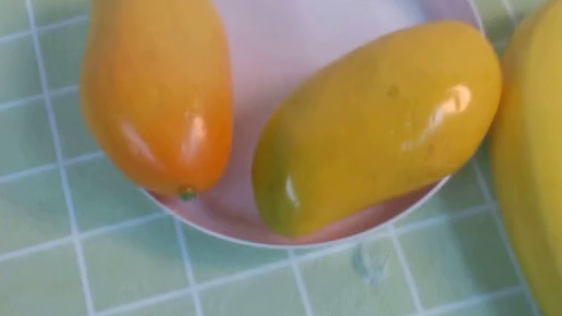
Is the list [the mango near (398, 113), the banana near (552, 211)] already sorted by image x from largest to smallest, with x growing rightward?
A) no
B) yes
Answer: A)
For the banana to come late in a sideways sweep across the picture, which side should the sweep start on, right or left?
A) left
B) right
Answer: A)
